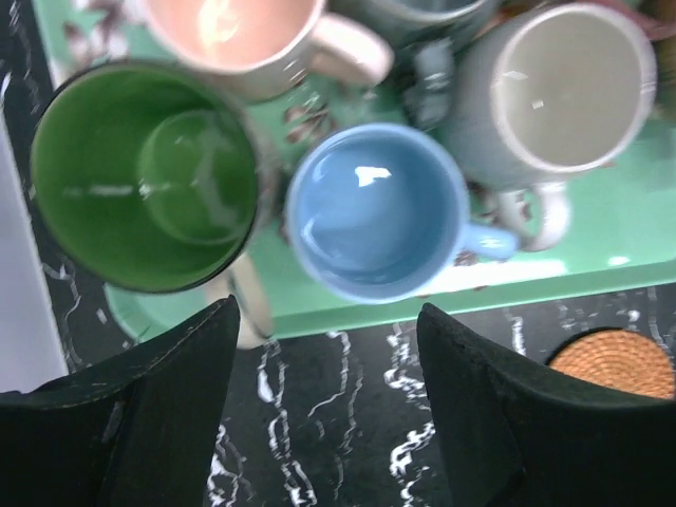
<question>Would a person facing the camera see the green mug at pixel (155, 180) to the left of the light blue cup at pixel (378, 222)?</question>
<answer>No.</answer>
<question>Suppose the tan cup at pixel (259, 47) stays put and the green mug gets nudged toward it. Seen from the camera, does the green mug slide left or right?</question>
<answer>Right.</answer>
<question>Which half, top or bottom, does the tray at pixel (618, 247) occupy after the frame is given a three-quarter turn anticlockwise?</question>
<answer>Bottom.</answer>
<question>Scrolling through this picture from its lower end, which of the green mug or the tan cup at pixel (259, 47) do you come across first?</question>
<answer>The green mug.</answer>
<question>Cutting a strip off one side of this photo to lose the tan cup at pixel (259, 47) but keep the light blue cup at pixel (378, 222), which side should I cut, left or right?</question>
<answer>Left.</answer>
